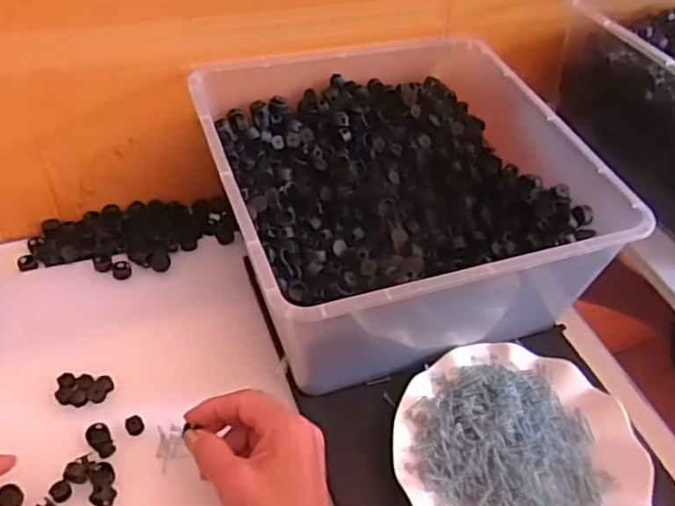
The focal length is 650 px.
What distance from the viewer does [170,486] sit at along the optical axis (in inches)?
18.42

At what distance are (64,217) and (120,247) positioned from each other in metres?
0.074

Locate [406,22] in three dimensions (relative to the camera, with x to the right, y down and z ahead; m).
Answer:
(0.068, -0.226, 0.632)

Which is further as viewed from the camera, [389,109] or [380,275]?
[389,109]

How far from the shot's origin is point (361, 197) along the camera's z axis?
1.988 ft

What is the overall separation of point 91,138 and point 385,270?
29.7cm

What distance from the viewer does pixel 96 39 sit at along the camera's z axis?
1.768ft

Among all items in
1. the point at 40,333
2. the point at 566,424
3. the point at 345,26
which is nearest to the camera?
the point at 566,424

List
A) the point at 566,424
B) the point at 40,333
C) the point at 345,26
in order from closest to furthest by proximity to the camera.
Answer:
the point at 566,424 → the point at 40,333 → the point at 345,26

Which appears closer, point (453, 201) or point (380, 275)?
point (380, 275)

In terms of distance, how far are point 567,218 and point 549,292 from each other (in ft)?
0.258

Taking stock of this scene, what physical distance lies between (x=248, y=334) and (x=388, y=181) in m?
0.195

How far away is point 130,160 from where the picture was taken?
2.055 feet

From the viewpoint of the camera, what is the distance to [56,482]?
45.8 centimetres

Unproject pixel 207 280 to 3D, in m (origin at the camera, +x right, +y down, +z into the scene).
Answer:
(-0.120, 0.025, 0.601)

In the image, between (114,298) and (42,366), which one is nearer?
(42,366)

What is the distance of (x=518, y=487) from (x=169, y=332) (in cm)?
30.7

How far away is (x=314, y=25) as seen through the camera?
0.586 metres

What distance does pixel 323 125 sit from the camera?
620mm

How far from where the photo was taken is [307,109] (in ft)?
2.038

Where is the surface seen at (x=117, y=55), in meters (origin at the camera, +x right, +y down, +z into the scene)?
(-0.186, -0.168, 0.553)

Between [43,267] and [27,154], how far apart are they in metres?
0.105

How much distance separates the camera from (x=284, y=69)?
60.4 cm
